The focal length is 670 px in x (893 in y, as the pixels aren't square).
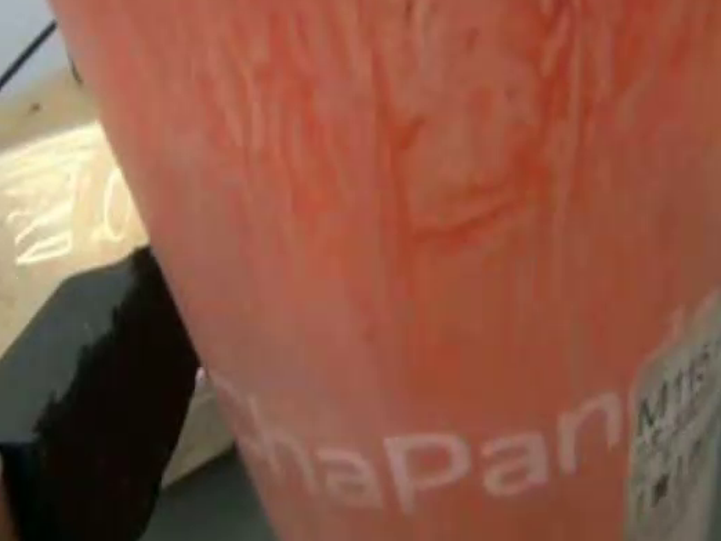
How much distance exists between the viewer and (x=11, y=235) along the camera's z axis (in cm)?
30.9

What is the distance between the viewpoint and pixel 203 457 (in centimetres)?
24.8

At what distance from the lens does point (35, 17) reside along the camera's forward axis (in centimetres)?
102.4

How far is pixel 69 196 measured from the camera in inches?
12.42

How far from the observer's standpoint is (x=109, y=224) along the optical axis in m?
0.31

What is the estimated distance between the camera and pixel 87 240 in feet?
1.01

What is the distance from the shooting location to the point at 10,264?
30.2cm
